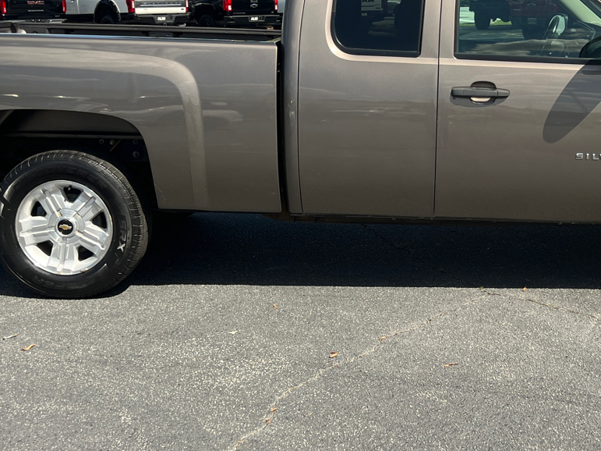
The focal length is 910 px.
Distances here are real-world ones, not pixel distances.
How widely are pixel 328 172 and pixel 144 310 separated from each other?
1.23 meters

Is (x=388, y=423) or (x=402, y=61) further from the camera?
(x=402, y=61)

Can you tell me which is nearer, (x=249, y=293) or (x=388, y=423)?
(x=388, y=423)

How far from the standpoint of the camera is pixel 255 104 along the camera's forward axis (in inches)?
186

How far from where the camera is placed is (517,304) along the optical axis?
4873 mm

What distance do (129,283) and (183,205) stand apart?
2.44ft

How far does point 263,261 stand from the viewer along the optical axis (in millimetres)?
5803

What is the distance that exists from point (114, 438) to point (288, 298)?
1.64 metres

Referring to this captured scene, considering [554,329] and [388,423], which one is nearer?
[388,423]

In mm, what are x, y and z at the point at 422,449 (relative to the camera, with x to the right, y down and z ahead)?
(457, 827, 3453)

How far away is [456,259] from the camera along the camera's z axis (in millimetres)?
5717

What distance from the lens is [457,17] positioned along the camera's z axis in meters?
4.58

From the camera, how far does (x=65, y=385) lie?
415cm

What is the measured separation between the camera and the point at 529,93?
14.8 ft

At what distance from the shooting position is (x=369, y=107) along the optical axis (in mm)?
4623

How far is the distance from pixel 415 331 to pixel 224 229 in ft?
7.84

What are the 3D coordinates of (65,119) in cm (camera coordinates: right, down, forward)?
(-127, -59, 515)

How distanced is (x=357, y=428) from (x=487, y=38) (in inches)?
83.3

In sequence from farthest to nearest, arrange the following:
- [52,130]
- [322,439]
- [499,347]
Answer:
[52,130] → [499,347] → [322,439]

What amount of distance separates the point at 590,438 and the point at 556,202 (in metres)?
1.52

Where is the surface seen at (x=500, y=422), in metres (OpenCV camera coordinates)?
(0.79, 0.77, 3.61)

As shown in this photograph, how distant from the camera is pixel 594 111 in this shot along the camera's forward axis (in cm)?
447

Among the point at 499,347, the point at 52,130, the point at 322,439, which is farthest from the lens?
the point at 52,130
